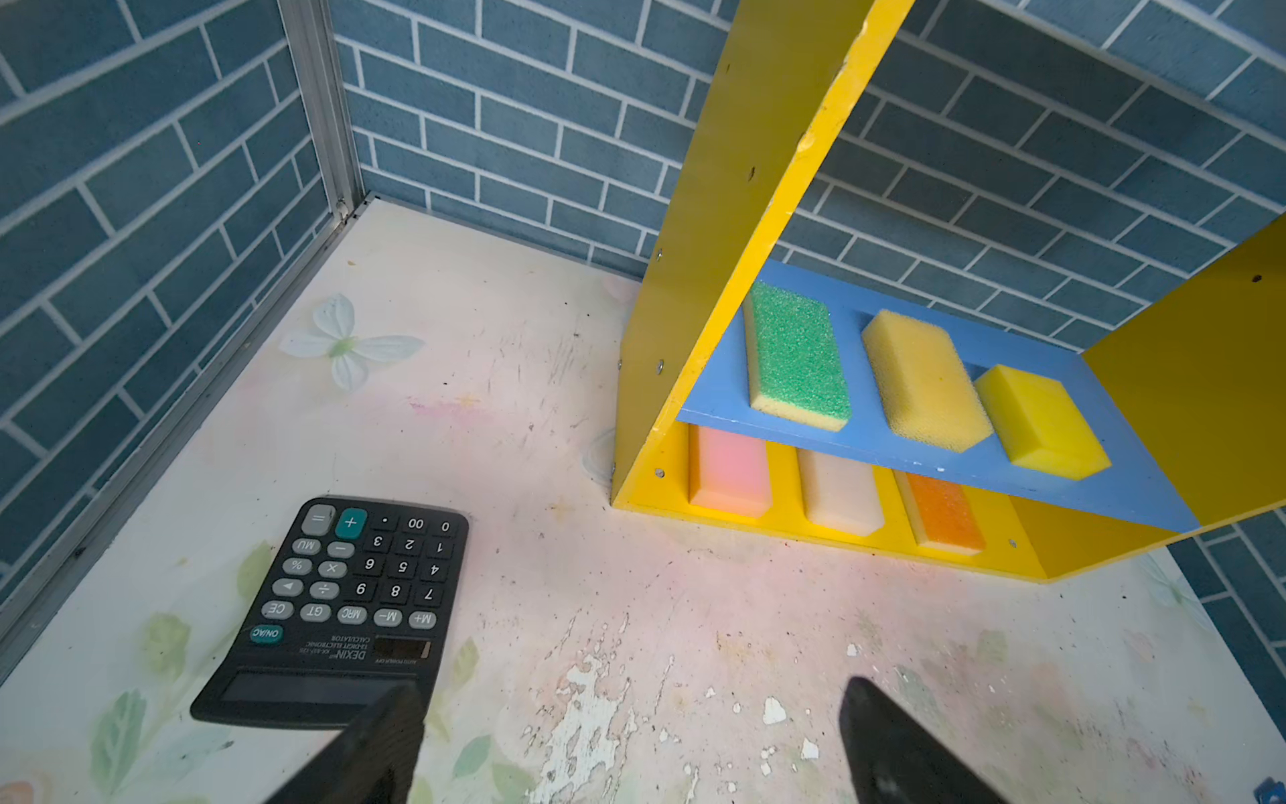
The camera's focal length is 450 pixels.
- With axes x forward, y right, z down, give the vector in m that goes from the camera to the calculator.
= [0.288, -0.181, 0.116]
